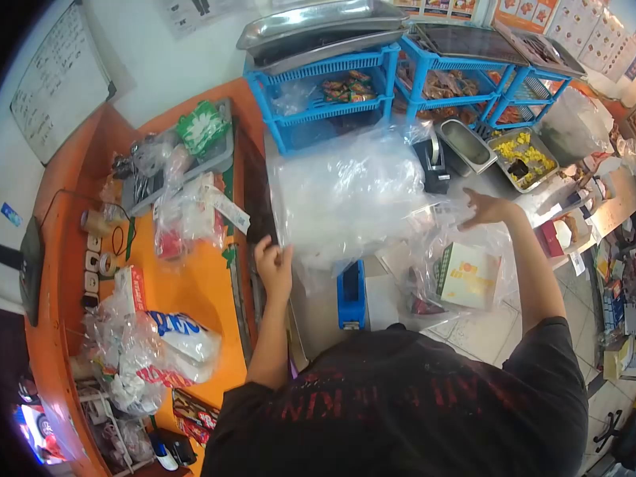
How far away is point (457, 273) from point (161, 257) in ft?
2.405

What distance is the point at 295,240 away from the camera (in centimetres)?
59.1

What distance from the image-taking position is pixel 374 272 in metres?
0.553

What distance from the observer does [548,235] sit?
0.464 meters

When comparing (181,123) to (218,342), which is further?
(181,123)

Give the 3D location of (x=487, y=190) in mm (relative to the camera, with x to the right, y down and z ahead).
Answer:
(489, -142, 581)

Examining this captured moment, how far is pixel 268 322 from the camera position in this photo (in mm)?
442

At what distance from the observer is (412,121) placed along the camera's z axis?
0.512m

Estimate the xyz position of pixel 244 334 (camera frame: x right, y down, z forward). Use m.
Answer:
(-0.190, 0.240, 0.564)

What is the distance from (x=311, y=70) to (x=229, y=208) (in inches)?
16.52

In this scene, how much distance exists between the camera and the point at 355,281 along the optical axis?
0.514 meters

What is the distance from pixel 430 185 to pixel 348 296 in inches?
13.29

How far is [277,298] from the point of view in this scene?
0.460m

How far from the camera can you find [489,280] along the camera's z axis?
36.0cm

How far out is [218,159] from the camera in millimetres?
602

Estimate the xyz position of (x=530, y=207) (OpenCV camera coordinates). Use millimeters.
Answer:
(620, -95, 513)

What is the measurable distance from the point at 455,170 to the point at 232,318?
69.4 centimetres

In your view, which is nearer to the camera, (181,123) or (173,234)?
(173,234)

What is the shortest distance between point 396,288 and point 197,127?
0.701 metres

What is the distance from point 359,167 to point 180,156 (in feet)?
1.710
